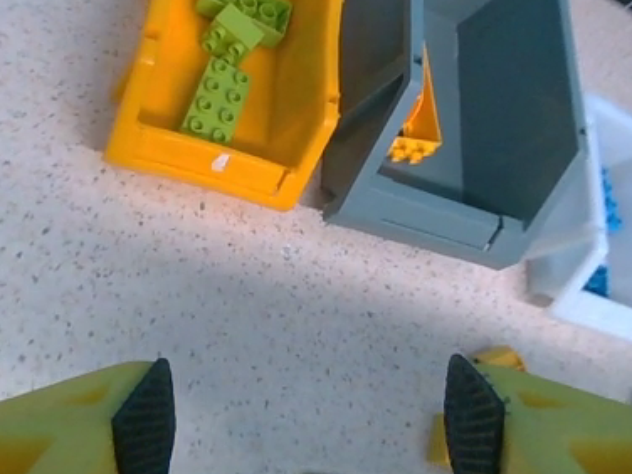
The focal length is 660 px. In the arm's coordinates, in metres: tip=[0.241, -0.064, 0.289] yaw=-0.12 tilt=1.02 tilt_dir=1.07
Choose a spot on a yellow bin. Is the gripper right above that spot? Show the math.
Yellow bin: pixel (289, 118)
Going straight down, the gripper lands at: (13, 440)
Gap right in the picture ≈ 0.129 m
Gap up in the picture ≈ 0.195 m
Picture right, in the arm's axes = (cos(yaw), sin(yaw)) = (cos(-0.12), sin(-0.12)) = (0.993, -0.120)
Picture up, in the arm's axes = (-sin(yaw), cos(yaw)) = (0.120, 0.993)
Move = gap right · picture right + gap up · picture up = 0.129 · (0.993, -0.120) + 0.195 · (0.120, 0.993) = (0.151, 0.178) m
New position = tip + move = (0.241, -0.064) + (0.151, 0.178) = (0.392, 0.114) m
Distance to move = √(0.151² + 0.178²) = 0.233 m
Lined up (within 0.02 m)? 0.233 ≥ 0.02, so no
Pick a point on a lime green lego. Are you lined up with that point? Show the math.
Lime green lego: pixel (214, 113)
Going straight down, the gripper lands at: (13, 440)
Gap right in the picture ≈ 0.082 m
Gap up in the picture ≈ 0.191 m
Picture right, in the arm's axes = (cos(yaw), sin(yaw)) = (cos(-0.12), sin(-0.12)) = (0.993, -0.120)
Picture up, in the arm's axes = (-sin(yaw), cos(yaw)) = (0.120, 0.993)
Move = gap right · picture right + gap up · picture up = 0.082 · (0.993, -0.120) + 0.191 · (0.120, 0.993) = (0.104, 0.180) m
New position = tip + move = (0.241, -0.064) + (0.104, 0.180) = (0.345, 0.116) m
Distance to move = √(0.104² + 0.180²) = 0.208 m
Lined up (within 0.02 m)? 0.208 ≥ 0.02, so no
